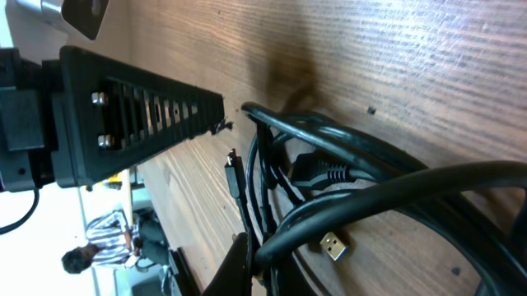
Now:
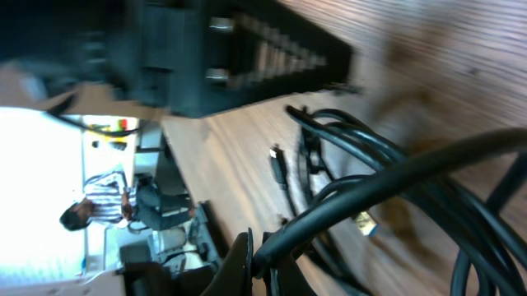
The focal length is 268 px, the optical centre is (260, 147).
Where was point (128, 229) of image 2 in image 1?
[135, 268]
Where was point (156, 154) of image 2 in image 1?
hidden
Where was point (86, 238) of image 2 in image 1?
[96, 281]
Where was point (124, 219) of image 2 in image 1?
[132, 256]
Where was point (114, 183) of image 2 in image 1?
[116, 223]
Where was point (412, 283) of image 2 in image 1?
out of view
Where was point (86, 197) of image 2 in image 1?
[89, 242]
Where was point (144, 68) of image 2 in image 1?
moved
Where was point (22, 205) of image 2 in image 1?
[26, 260]
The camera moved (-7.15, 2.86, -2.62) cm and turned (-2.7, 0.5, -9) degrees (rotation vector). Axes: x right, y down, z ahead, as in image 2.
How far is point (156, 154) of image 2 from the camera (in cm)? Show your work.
Same point in image 1: hidden, so can't triangulate
Depth by eye ≈ 230.3 cm
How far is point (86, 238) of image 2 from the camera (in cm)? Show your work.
Same point in image 1: (96, 281)
Lens distortion: small
Without the rotation = (96, 281) rotated by (2.7, -0.5, 9) degrees = (78, 240)
Parallax in x = 78 − 86 = -8 px, too small to triangulate
Depth by eye ≈ 279.7 cm
